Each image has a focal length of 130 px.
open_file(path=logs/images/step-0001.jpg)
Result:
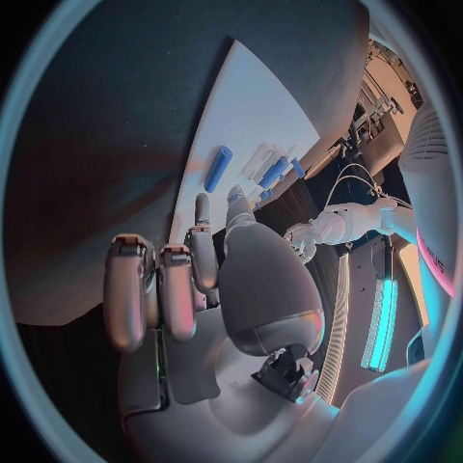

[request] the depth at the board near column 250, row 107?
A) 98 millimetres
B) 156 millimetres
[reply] A)
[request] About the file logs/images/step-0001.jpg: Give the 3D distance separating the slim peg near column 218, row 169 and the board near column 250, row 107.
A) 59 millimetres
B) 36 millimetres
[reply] A)
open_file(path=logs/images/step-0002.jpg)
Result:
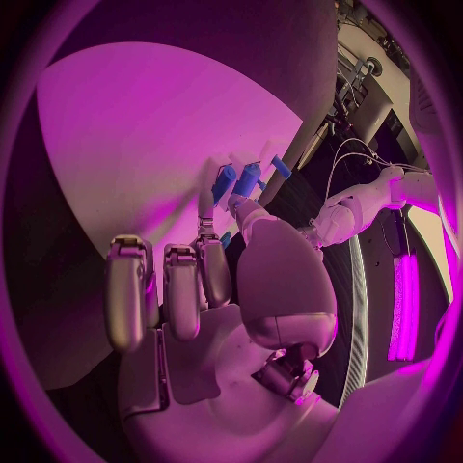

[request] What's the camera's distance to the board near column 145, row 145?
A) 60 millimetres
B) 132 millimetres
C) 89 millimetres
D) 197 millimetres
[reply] A)
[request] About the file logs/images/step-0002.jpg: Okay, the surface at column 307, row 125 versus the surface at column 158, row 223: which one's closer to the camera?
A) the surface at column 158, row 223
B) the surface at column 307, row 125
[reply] A)
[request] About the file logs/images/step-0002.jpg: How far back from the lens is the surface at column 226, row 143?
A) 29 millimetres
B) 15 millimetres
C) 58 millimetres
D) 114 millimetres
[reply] D)
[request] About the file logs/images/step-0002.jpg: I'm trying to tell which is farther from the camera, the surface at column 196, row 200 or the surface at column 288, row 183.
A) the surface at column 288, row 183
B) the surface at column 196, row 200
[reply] A)
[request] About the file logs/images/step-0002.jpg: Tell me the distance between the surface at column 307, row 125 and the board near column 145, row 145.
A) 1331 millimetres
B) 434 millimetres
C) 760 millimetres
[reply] B)
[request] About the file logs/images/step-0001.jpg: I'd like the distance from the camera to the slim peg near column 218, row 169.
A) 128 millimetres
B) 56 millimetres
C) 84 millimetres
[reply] A)
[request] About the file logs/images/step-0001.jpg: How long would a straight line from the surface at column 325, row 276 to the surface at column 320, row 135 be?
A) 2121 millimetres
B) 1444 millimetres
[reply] A)
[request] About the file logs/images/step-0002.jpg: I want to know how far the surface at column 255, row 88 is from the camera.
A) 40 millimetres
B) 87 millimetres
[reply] B)
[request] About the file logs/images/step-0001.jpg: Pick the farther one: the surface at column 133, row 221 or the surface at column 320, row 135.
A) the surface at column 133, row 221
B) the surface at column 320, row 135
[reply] B)
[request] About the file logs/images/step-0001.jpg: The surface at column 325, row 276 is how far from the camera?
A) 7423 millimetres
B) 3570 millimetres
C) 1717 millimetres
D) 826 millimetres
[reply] C)
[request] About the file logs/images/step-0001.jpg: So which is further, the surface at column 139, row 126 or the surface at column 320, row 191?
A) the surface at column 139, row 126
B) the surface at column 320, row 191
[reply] B)
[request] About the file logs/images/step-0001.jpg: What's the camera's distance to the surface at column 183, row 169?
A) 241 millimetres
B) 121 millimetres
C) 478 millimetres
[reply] B)
